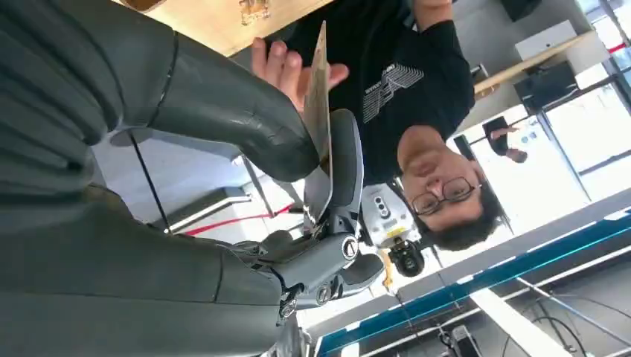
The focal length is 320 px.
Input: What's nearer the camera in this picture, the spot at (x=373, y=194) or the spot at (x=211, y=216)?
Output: spot at (x=373, y=194)
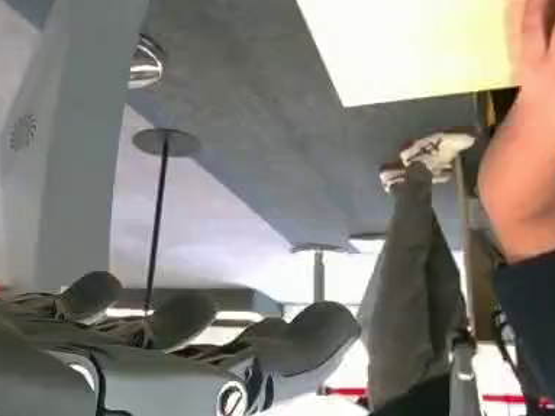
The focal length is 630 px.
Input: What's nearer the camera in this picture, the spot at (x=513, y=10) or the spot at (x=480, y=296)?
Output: spot at (x=513, y=10)
